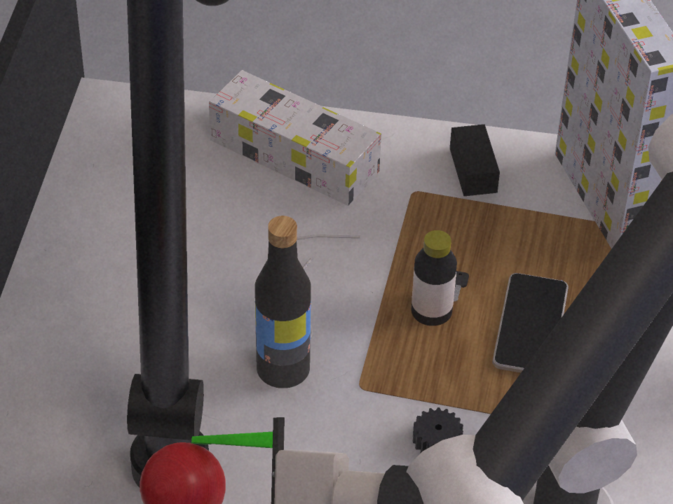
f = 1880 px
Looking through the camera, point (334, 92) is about 3.32 m away.
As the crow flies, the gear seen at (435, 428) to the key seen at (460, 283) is 0.22 m.
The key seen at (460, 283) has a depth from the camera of 2.19 m.
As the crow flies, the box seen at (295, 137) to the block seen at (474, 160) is 0.22 m.
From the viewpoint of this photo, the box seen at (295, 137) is 2.26 m away.
